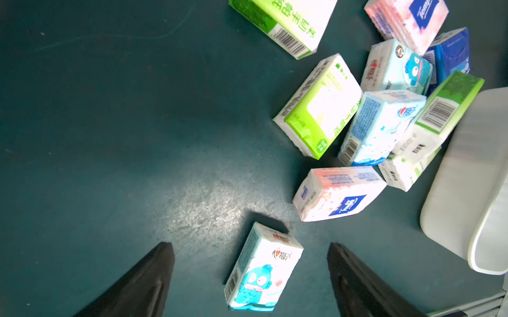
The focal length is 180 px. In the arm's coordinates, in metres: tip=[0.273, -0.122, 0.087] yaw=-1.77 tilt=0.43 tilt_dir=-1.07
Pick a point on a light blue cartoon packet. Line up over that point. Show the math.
Light blue cartoon packet: at (270, 254)
Going straight down, the gripper lands at: (224, 196)
Offset right in the picture: about 0.035 m
Offset up in the picture: about -0.049 m
Picture right, in the arm's axes = (cos(yaw), sin(yaw)) = (cos(-1.77), sin(-1.77)) = (-0.198, -0.980)
Picture up, in the arm's axes = (-sin(yaw), cos(yaw)) = (0.980, -0.198)
Move = offset right * picture right + offset up * picture up = 0.035 * (-0.198, -0.980) + (-0.049) * (0.980, -0.198) = (-0.055, -0.025) m
Target = tip + move = (0.273, -0.122) + (-0.055, -0.025) = (0.218, -0.147) m
Distance to move = sqrt((-0.055)^2 + (-0.025)^2) = 0.060 m
Lined up already (within 0.02 m)? 0.060 >= 0.02, so no
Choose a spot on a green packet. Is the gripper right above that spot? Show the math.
Green packet: at (293, 21)
Going straight down, the gripper lands at: (224, 196)
Offset right in the picture: about 0.050 m
Offset up in the picture: about 0.132 m
Picture right, in the arm's axes = (cos(yaw), sin(yaw)) = (cos(-1.77), sin(-1.77)) = (-0.198, -0.980)
Picture up, in the arm's axes = (-sin(yaw), cos(yaw)) = (0.980, -0.198)
Move = offset right * picture right + offset up * picture up = 0.050 * (-0.198, -0.980) + 0.132 * (0.980, -0.198) = (0.119, -0.075) m
Target = tip + move = (0.273, -0.122) + (0.119, -0.075) = (0.392, -0.197) m
Distance to move = sqrt(0.119^2 + (-0.075)^2) = 0.141 m
Lined up (within 0.02 m)? 0.141 >= 0.02, so no
